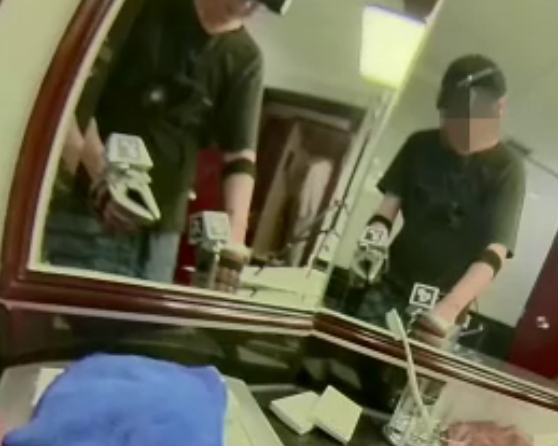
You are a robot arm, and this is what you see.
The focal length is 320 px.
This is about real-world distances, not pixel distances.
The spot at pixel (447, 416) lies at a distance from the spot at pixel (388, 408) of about 10.2cm.
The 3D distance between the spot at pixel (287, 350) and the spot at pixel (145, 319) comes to 20.3cm.
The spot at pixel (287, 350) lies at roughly 46.4cm from the camera.
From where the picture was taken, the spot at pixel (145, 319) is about 37.2cm away.
